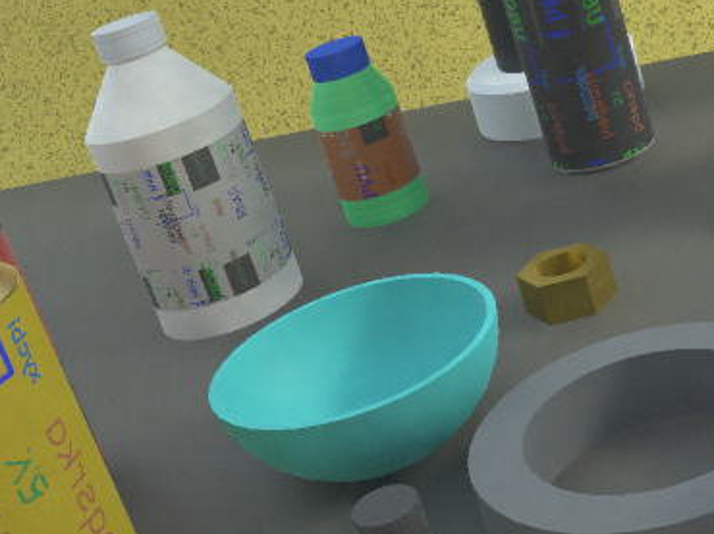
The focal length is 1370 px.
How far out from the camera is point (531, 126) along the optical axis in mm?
717

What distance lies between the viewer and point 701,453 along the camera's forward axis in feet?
1.353

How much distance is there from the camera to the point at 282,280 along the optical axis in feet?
2.071

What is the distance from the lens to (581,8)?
619 millimetres

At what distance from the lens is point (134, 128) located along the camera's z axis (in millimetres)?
591

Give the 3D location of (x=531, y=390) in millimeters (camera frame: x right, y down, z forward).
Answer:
(55, 39, 432)

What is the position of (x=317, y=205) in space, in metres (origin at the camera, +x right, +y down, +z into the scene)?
(-0.021, -0.034, 0.747)

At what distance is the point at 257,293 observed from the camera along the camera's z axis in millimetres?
622

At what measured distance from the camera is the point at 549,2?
619 mm

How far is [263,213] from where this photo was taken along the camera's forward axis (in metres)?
0.622

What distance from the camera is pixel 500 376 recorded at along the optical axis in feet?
1.639
